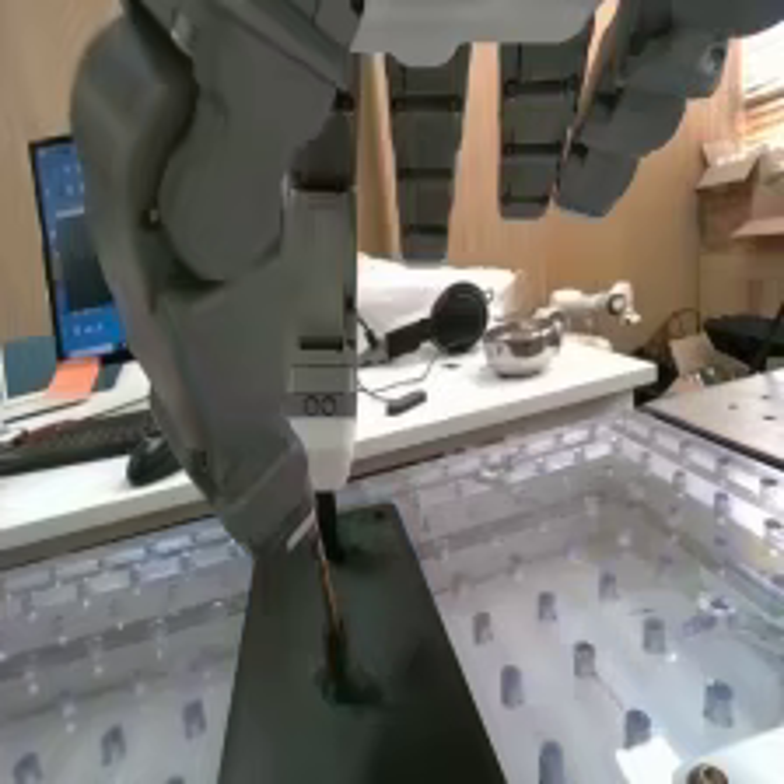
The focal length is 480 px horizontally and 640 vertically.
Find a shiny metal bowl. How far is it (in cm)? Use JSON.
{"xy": [526, 348], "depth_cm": 68.7}
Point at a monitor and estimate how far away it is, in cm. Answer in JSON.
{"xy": [85, 316], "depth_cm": 87.3}
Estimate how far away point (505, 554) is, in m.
0.204
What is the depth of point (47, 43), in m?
2.155
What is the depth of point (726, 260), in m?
2.724
